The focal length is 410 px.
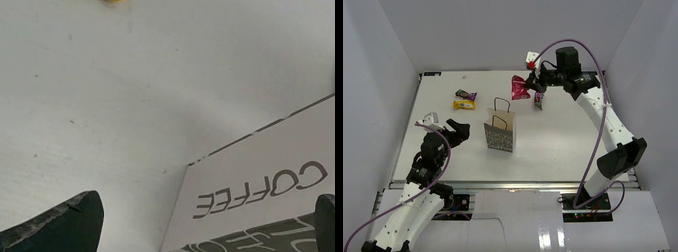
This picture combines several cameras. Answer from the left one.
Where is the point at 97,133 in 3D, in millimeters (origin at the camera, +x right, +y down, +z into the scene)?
(-61, 8, 373)

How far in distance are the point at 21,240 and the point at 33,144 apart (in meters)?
0.254

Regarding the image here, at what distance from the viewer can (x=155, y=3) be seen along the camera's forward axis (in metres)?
0.456

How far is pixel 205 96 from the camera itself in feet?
1.464

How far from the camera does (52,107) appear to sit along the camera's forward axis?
0.362m

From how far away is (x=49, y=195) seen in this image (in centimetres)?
33.5

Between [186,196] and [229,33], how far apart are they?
0.224 metres

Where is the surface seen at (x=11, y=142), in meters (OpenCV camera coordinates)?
(-0.120, 0.013, 0.336)

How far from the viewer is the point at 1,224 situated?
0.312 meters

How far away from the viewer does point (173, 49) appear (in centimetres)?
44.7

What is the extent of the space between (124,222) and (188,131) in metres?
0.116

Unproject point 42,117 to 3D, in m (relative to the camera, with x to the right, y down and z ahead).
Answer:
(-0.102, -0.007, 0.355)

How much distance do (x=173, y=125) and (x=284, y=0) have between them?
287mm

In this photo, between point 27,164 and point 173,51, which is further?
point 173,51

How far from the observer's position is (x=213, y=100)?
450 millimetres

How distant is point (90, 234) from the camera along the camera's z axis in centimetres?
14.2

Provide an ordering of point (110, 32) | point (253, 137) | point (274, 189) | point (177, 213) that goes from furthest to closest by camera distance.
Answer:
point (110, 32) > point (177, 213) > point (253, 137) > point (274, 189)

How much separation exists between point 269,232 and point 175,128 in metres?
0.182

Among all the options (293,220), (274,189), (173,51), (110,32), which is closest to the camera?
(293,220)

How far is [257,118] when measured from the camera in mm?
473

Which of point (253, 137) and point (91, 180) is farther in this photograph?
point (91, 180)

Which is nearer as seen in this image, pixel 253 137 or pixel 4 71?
pixel 253 137

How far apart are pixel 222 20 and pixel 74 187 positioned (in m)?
0.275
